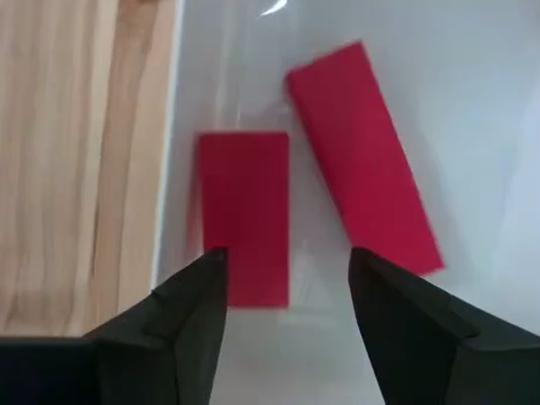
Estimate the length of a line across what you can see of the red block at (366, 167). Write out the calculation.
Actual size ≈ 2.9 cm
Opposite edges: (327, 183), (403, 153)
Apparent size = sqrt((403 - 327)^2 + (183 - 153)^2) = 82 px
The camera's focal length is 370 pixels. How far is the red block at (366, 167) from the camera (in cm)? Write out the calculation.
Distance = focal length * actual size / apparent size = 370 * 2.9 / 82 = 13.1 cm
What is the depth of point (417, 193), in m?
0.138
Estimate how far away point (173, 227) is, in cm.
15.6
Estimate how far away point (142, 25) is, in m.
0.144
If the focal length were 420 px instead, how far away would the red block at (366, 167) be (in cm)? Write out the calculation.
Distance = focal length * actual size / apparent size = 420 * 2.9 / 82 = 14.9 cm
